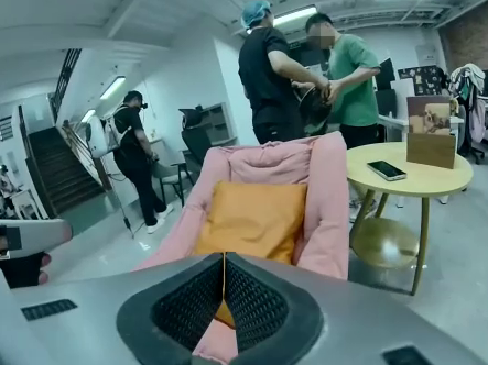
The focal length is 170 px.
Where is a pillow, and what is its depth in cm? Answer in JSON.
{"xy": [255, 216], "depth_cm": 54.6}
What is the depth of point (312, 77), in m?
0.784
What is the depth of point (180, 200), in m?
2.524
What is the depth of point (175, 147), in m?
3.335
